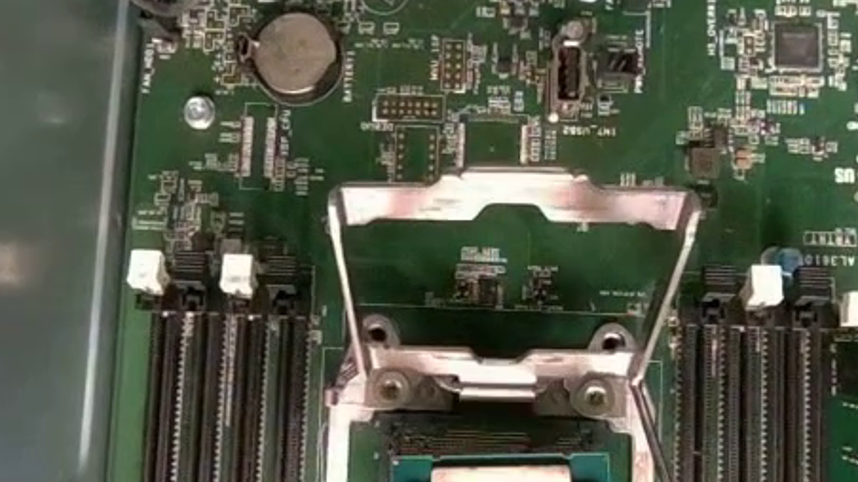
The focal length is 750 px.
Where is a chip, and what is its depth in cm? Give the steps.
Position in the image: (796, 40)
Endpoints: (773, 46), (820, 46)
Apparent size = 820 - 773 = 47 px
True size ≈ 1.2 cm
Depth = focal length × true size / apparent size = 750 × 1.2 / 47 = 19.1 cm
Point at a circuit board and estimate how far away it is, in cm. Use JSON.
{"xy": [855, 135], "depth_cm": 18.2}
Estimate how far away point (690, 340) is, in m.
0.175
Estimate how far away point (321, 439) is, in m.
0.176
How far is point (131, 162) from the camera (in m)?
0.185
